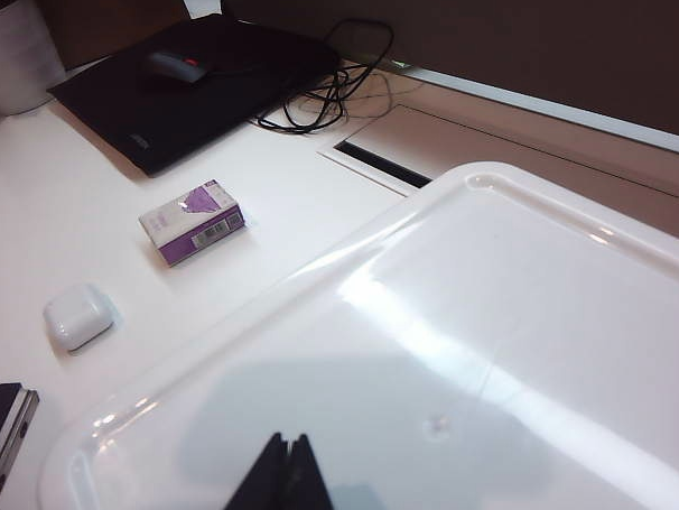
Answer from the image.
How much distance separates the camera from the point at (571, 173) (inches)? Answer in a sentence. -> The point at (571, 173) sits about 16.0 in away.
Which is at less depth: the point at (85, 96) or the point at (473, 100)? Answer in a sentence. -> It looks like the point at (473, 100) is nearer.
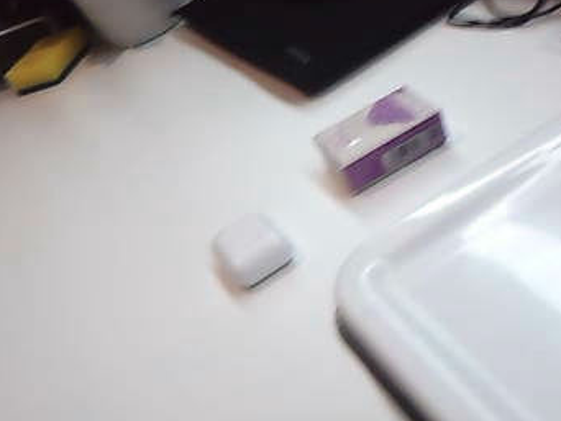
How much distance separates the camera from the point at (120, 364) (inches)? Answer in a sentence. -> The point at (120, 364) sits about 17.5 in away.
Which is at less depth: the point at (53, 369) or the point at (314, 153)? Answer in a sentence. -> It looks like the point at (53, 369) is nearer.
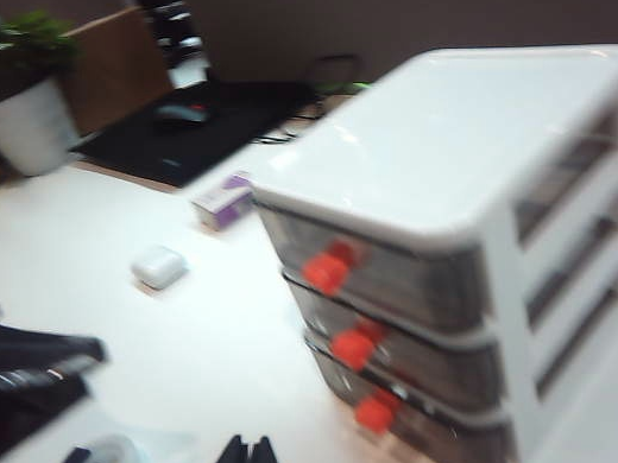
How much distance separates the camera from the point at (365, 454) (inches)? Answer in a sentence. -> The point at (365, 454) sits about 12.1 in away.
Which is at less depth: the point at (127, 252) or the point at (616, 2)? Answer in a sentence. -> It looks like the point at (616, 2) is nearer.
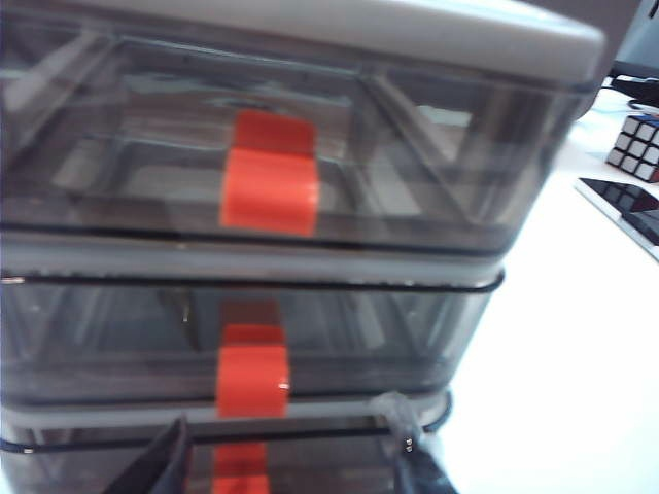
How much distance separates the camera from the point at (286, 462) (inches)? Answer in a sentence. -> The point at (286, 462) sits about 5.7 in away.
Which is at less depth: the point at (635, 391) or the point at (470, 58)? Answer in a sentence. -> It looks like the point at (470, 58) is nearer.
